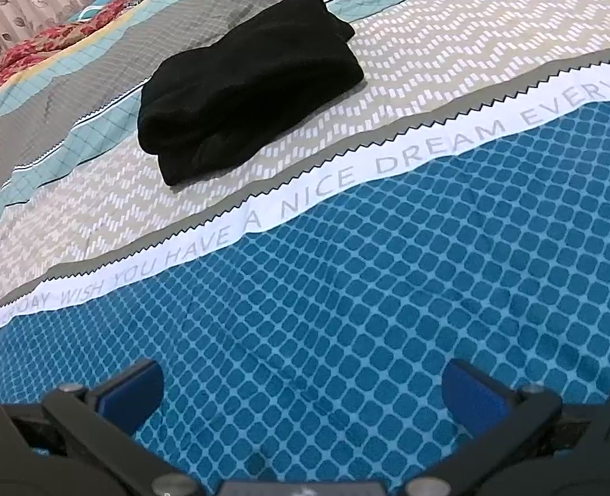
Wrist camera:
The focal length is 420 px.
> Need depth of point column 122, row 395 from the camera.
99 millimetres
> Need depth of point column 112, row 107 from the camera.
660 millimetres
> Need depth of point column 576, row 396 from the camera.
149 millimetres
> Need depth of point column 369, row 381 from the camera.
199 millimetres
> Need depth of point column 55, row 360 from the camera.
354 millimetres
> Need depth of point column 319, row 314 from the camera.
241 millimetres
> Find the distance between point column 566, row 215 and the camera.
201 millimetres
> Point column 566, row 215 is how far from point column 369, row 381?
138 millimetres
